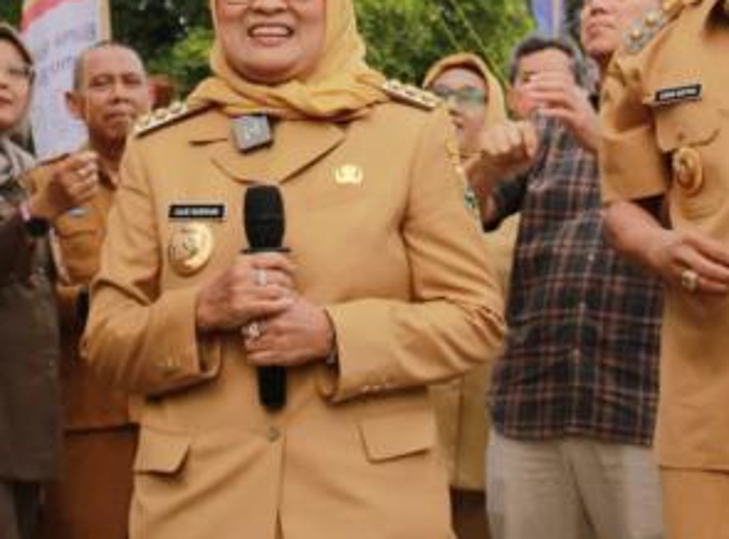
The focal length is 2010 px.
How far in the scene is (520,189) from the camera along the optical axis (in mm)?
6508

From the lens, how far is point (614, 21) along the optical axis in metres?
6.13

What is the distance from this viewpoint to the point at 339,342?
4.24m

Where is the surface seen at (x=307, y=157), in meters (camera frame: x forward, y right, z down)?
(4.46, -0.13, -0.25)

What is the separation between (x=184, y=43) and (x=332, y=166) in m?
22.3

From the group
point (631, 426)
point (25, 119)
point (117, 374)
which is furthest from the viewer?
point (25, 119)

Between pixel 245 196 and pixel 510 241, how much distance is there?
2.82m

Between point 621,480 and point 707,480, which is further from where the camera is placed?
point 621,480

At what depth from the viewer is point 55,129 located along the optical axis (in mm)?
12577

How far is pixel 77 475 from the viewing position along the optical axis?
6744 mm

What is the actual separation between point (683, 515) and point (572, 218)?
1.83 m

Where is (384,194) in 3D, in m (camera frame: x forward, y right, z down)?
(4.44, 0.04, -0.17)

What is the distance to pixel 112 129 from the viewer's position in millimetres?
6982

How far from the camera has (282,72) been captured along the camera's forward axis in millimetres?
4530

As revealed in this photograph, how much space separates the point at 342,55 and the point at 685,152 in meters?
0.82

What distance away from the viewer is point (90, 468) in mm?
6740

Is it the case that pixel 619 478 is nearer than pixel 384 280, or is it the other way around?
pixel 384 280

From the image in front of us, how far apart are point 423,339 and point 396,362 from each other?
90mm

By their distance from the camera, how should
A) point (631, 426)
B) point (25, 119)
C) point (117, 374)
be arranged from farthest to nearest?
1. point (25, 119)
2. point (631, 426)
3. point (117, 374)

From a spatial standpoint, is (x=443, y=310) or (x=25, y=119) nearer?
(x=443, y=310)

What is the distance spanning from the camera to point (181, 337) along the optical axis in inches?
168

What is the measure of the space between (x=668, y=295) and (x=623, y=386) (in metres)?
1.32

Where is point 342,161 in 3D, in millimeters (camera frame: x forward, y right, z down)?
(4471, -49, -239)
